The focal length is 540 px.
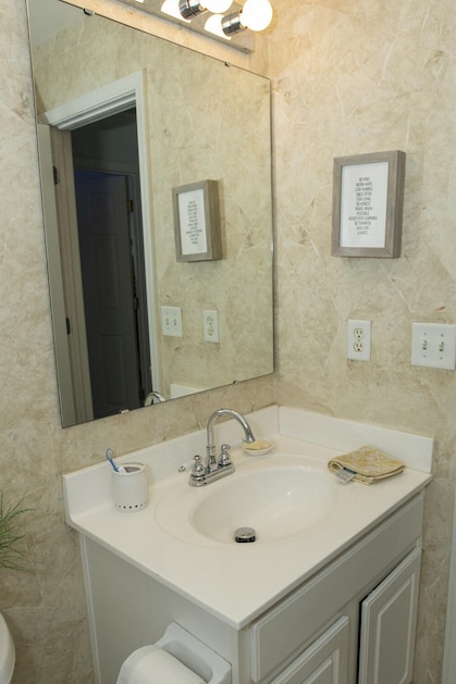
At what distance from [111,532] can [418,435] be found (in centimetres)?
87

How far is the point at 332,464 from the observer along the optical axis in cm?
146

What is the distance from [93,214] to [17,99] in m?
0.27

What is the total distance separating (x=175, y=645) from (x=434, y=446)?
854 millimetres

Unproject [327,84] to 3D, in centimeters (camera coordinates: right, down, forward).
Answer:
(29, -74, 157)

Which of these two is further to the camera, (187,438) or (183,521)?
(187,438)

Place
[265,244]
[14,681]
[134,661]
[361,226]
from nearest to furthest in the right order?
1. [134,661]
2. [14,681]
3. [361,226]
4. [265,244]

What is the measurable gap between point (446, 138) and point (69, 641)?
5.18 ft

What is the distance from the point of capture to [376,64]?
1459mm

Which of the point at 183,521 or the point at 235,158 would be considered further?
the point at 235,158

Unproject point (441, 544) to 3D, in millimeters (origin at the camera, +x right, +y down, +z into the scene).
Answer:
(614, 583, 1485)

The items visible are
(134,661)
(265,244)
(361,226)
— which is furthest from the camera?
(265,244)

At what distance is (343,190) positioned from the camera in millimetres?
1515

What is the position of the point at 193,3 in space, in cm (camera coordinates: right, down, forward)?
(-8, -85, 140)

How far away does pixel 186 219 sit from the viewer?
60.6 inches

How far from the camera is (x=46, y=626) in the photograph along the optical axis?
128cm

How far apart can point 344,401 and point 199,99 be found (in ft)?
3.22

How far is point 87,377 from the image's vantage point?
1304mm

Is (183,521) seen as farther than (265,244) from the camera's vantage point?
No

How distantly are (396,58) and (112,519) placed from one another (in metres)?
1.37

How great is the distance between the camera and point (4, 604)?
47.4 inches

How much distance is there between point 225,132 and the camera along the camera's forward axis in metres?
1.61

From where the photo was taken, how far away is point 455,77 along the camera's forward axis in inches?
52.1
